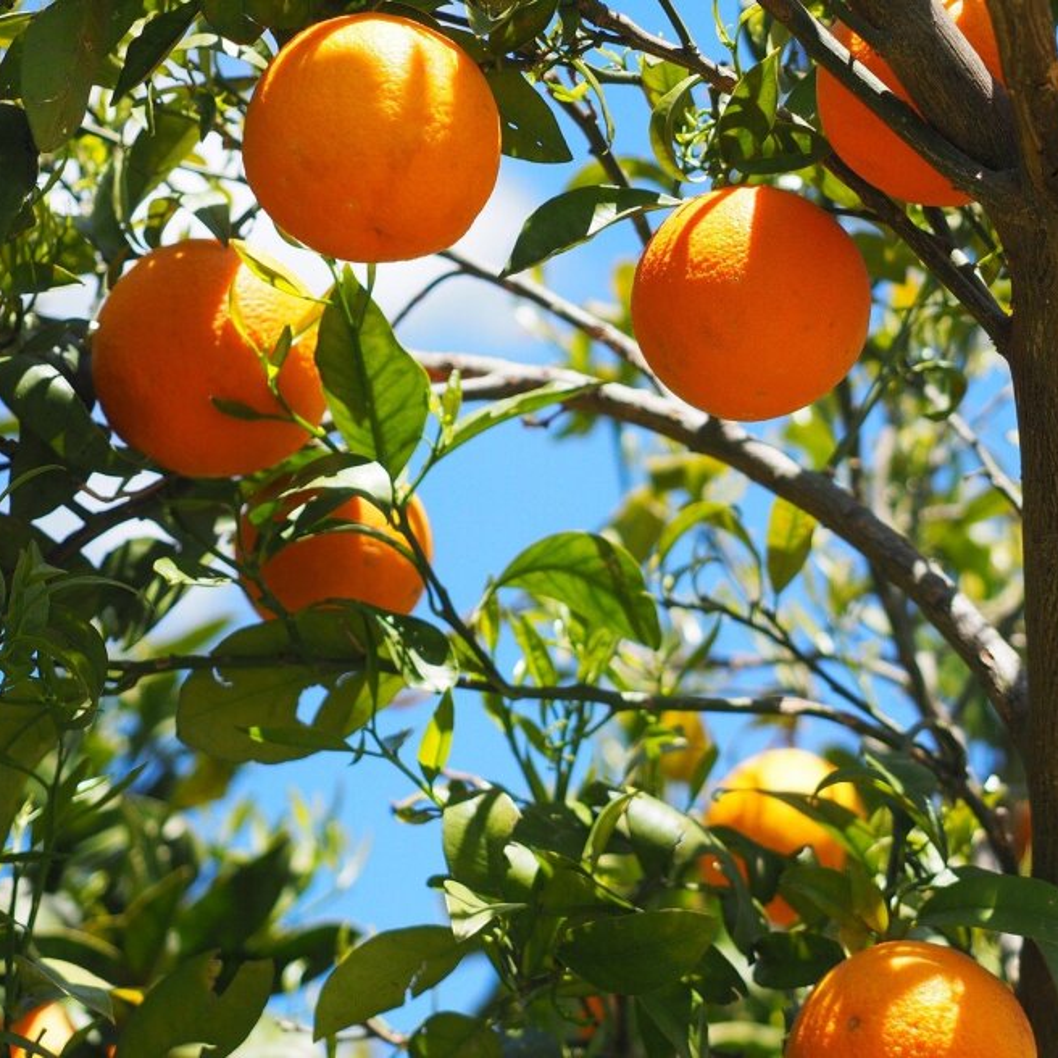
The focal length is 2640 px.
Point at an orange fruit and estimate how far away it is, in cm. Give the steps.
Pixel: (373, 139)
Edge pixels: (247, 120), (499, 158)
Size in the image = √((499 - 247)² + (158 - 120)²) = 255 px
True size ≈ 7.7 cm
Distance = focal length · true size / size in the image = 2640 · 7.7 / 255 = 79.7 cm
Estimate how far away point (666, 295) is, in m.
0.84
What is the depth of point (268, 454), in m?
0.93
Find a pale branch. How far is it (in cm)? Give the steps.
Pixel: (781, 484)
Edge pixels: (420, 355), (1020, 660)
Size in the image = √((1020 - 420)² + (660 - 355)²) = 673 px
True size ≈ 25.7 cm
Distance = focal length · true size / size in the image = 2640 · 25.7 / 673 = 100.8 cm
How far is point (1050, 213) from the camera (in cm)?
78.0
